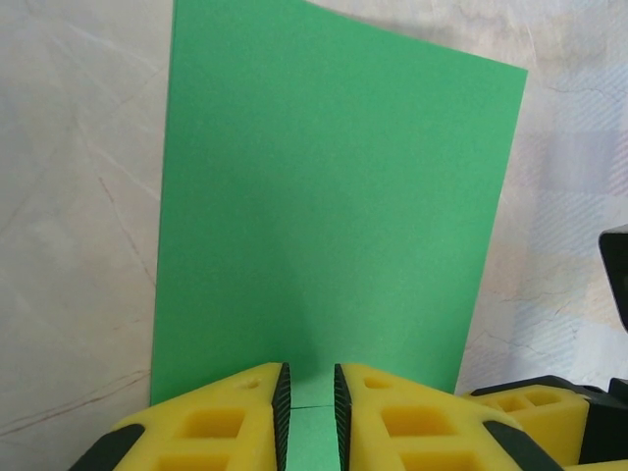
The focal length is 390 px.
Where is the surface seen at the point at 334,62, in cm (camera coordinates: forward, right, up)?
(8.9, 0.6, 4.1)

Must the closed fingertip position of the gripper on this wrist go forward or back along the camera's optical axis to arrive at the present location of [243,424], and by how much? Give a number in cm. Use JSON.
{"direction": "back", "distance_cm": 3.1}

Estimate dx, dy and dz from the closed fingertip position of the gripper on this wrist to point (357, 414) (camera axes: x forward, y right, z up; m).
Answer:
(-0.028, 0.008, 0.005)

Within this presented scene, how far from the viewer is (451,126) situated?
123 mm

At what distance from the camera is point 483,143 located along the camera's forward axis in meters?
0.138

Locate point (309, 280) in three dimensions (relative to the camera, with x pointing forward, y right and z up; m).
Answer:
(0.095, 0.000, -0.011)

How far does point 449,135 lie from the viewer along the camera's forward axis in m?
0.124

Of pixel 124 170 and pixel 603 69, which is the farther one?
pixel 603 69

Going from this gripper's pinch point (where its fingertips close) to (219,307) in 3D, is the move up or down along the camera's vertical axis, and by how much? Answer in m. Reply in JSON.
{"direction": "up", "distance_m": 0.020}

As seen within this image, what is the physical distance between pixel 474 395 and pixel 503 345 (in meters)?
0.045

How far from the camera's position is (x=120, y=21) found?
0.199 ft

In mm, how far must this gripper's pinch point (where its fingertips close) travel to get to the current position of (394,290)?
41

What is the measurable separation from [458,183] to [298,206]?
0.228 ft

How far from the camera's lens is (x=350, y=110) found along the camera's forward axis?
0.095 meters

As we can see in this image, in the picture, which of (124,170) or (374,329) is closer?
(124,170)

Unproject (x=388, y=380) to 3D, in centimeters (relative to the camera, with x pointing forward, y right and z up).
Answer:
(7.8, 1.6, -2.9)

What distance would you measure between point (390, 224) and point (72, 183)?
0.260 feet

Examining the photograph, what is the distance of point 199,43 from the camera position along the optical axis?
0.069 m

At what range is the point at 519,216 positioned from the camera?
0.172 metres

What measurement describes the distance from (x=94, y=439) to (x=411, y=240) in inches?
3.69

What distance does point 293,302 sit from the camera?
0.093 metres

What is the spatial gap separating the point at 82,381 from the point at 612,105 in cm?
30.1

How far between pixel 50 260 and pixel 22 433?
2.9cm

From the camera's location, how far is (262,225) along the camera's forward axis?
8.4 cm

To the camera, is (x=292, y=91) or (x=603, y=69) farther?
(x=603, y=69)

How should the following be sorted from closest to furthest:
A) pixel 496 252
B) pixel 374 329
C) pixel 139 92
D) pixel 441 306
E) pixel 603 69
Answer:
pixel 139 92
pixel 374 329
pixel 441 306
pixel 496 252
pixel 603 69

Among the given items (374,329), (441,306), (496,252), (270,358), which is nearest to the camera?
(270,358)
